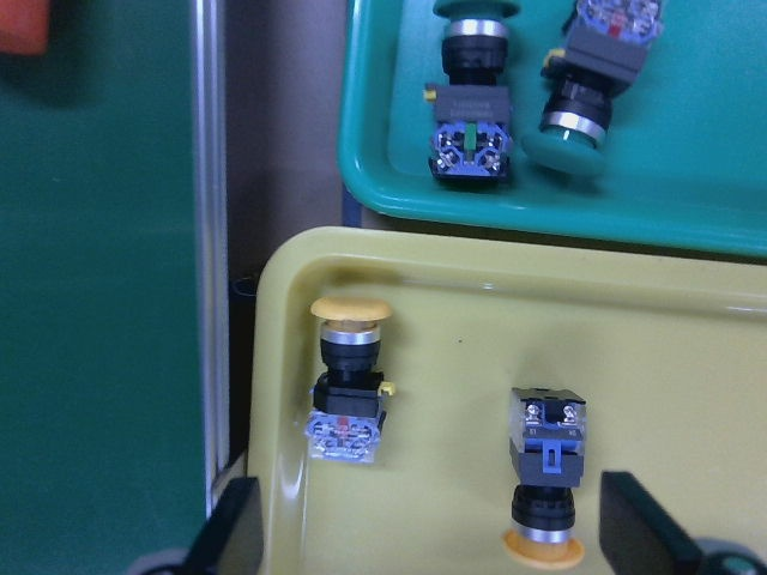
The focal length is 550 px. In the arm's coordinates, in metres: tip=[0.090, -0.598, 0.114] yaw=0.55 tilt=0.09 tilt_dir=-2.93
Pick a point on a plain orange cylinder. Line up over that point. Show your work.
Plain orange cylinder: at (25, 20)
Going straight down, the gripper lands at: (430, 383)
Error right in the image ~ -0.150 m
Error up in the image ~ 0.159 m
Image right, in the arm's axes = (cos(yaw), sin(yaw)) = (cos(0.55), sin(0.55)) = (0.853, 0.523)
Image up, in the arm's axes = (-sin(yaw), cos(yaw)) = (-0.523, 0.853)
Move = error right * image right + error up * image up = -0.150 * (0.853, 0.523) + 0.159 * (-0.523, 0.853) = (-0.211, 0.057) m
Goal = tip + move = (0.090, -0.598) + (-0.211, 0.057) = (-0.121, -0.541) m
Length of the move = sqrt((-0.211)**2 + 0.057**2) = 0.219 m
Lined up before moving (within 0.02 m)? 0.219 >= 0.02, so no
